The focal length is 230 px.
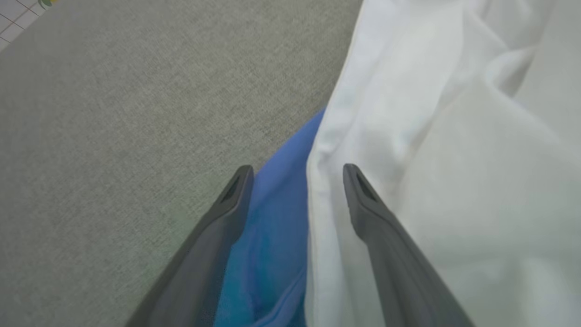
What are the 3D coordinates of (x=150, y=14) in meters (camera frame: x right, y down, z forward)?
(-0.100, -0.107, 0.155)

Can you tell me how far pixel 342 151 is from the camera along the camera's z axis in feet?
0.36

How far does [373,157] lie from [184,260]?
8.9cm

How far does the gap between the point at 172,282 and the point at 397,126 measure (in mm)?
109

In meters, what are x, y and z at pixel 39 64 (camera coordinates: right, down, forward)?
(-0.194, -0.076, 0.161)

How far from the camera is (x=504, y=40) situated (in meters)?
0.12

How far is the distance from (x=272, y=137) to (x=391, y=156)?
0.06m

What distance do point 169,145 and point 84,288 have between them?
0.09 metres

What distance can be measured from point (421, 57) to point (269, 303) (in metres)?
0.14

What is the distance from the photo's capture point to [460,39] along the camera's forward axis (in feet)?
0.39

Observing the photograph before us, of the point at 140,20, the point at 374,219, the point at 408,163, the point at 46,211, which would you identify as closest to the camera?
the point at 374,219

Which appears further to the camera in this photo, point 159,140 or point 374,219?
point 159,140

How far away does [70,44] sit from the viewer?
16.1 cm

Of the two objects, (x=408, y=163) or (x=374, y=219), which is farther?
(x=408, y=163)

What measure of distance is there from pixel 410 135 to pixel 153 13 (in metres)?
0.19

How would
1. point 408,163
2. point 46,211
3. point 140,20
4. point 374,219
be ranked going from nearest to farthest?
point 374,219 → point 408,163 → point 46,211 → point 140,20

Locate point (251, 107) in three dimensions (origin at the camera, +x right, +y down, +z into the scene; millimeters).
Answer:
(-22, -32, 127)

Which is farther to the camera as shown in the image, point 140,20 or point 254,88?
point 140,20

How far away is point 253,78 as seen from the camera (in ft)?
0.43

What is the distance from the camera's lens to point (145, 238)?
118 millimetres

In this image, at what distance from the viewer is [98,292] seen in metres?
0.12

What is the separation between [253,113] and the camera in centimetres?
12.6

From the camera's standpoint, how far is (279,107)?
126 millimetres
